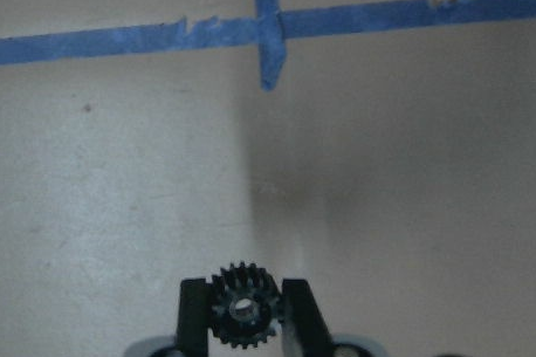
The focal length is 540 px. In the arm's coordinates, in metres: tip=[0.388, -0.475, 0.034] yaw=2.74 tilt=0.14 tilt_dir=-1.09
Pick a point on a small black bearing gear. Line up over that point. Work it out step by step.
Small black bearing gear: at (246, 300)
Going straight down, the gripper lands at: (243, 314)
Gap right in the picture ≈ 0.002 m
Gap up in the picture ≈ 0.006 m
Picture right, in the arm's axes = (cos(yaw), sin(yaw)) = (cos(2.74), sin(2.74)) = (-0.920, 0.391)
Picture up, in the arm's axes = (-sin(yaw), cos(yaw)) = (-0.391, -0.920)
Move = gap right · picture right + gap up · picture up = 0.002 · (-0.920, 0.391) + 0.006 · (-0.391, -0.920) = (-0.004, -0.005) m
Target = tip + move = (0.388, -0.475) + (-0.004, -0.005) = (0.384, -0.480) m
Distance to move = √((-0.004)² + (-0.005)²) = 0.006 m
Lined up to begin with (within 0.02 m)? 0.006 < 0.02, so yes
